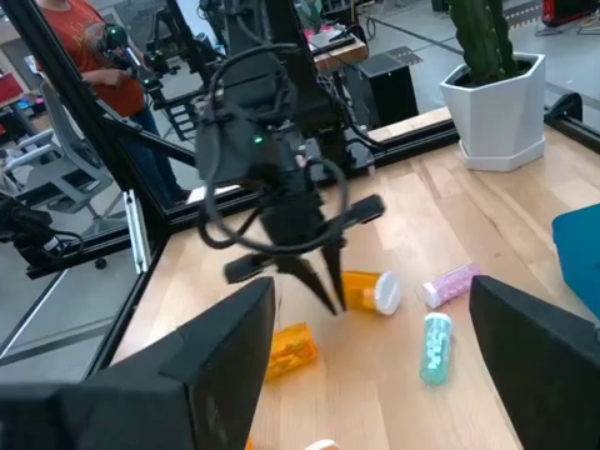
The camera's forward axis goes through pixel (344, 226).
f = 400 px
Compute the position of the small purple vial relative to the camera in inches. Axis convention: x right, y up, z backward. 4.5, -2.7, -17.0
